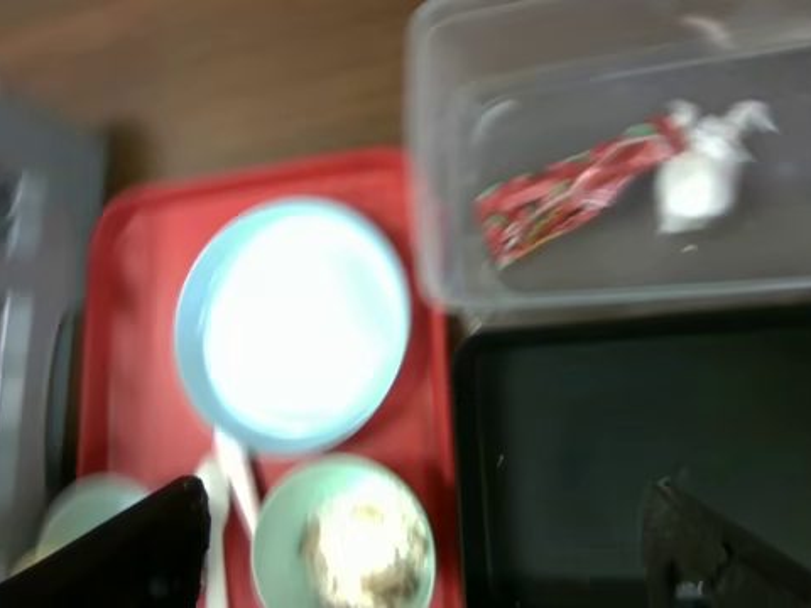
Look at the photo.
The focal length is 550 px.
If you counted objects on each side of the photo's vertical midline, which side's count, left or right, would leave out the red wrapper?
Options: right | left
left
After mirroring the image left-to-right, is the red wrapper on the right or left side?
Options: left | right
left
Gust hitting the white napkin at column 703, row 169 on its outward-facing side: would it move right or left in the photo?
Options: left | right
left
